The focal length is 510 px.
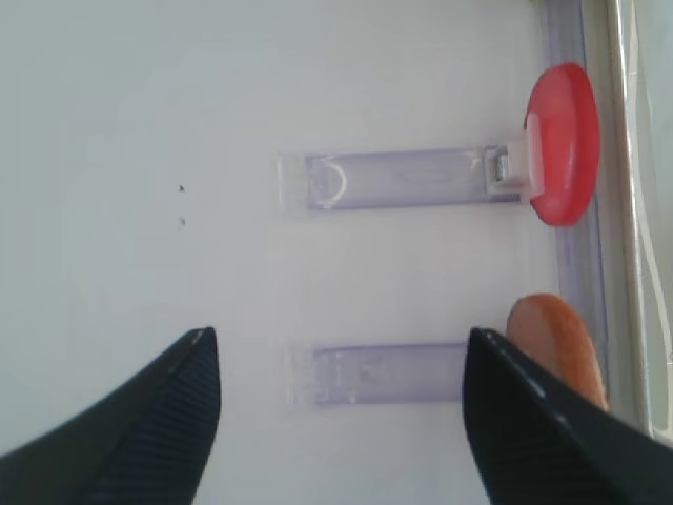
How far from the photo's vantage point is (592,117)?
23.4 centimetres

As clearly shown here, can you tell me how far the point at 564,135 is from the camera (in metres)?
0.246

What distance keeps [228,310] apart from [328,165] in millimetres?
108

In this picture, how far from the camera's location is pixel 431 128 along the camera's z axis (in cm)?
31.9

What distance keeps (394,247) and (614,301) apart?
5.19 inches

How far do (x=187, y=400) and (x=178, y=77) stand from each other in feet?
0.893

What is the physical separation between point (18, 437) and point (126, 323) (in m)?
0.093

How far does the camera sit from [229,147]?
322 millimetres

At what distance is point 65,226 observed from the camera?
0.320 meters

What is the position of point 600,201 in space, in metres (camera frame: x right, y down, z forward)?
(0.157, -0.017, 0.310)

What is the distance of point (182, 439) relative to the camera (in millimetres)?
95

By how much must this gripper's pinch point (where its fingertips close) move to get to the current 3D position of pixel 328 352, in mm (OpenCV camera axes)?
(-7, 46, 188)

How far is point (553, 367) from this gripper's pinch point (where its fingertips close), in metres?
0.145

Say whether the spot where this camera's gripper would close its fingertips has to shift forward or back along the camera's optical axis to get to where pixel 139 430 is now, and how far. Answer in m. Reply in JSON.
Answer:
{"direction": "back", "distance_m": 0.044}

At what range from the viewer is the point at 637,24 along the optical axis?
0.321 metres

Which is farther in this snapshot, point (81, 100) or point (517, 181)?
point (81, 100)

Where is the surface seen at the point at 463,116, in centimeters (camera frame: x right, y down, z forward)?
(7.7, -7.0, 31.9)

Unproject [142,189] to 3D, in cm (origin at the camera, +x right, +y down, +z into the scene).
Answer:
(-12.1, -2.5, 32.1)

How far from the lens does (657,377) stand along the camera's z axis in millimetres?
305

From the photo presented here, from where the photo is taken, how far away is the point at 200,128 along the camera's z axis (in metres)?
0.323

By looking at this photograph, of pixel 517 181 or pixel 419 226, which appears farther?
pixel 419 226

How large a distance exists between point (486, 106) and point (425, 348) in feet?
0.500

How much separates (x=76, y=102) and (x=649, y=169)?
0.355m

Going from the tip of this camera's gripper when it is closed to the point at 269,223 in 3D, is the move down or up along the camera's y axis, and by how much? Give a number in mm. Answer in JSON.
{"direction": "up", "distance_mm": 32}
